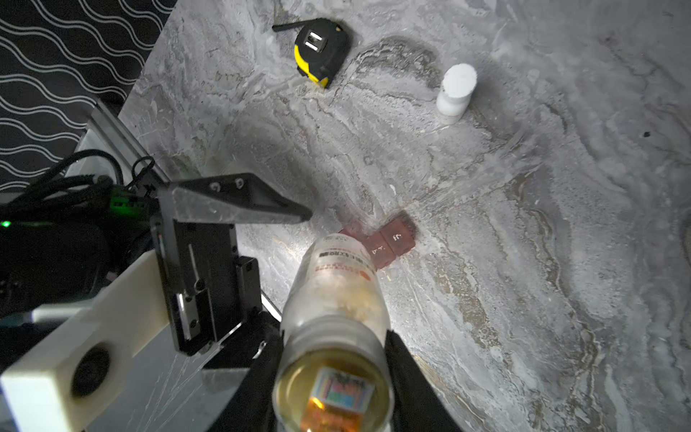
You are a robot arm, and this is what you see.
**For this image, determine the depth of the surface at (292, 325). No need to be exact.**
Approximately 9 cm.

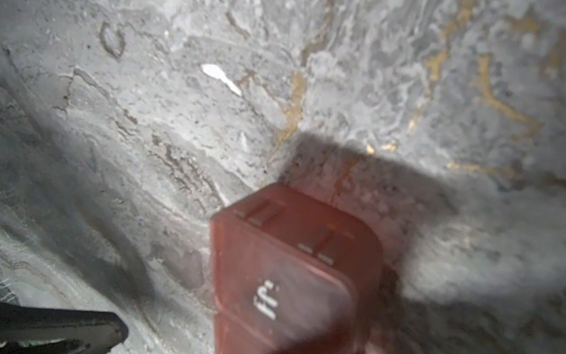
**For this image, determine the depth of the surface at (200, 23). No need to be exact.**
Approximately 11 cm.

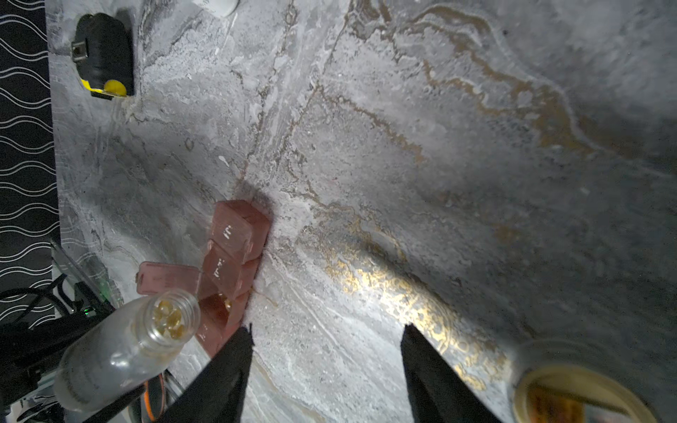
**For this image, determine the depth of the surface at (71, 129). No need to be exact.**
Approximately 39 cm.

